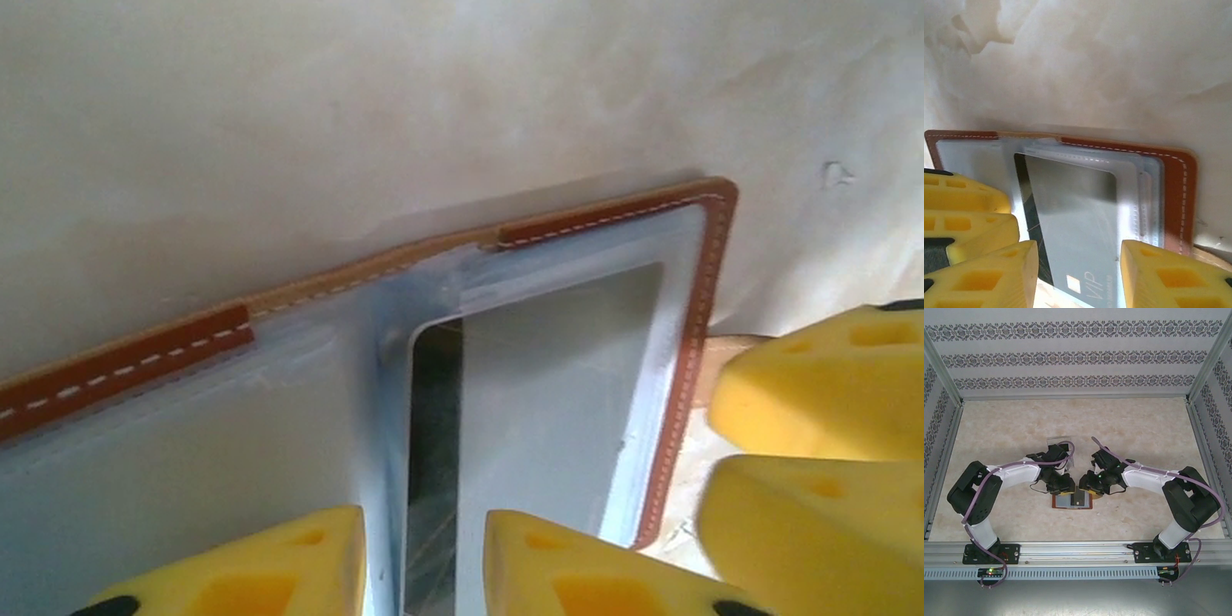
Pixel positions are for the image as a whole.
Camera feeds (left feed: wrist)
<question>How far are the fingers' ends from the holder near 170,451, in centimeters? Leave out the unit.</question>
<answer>4.0</answer>
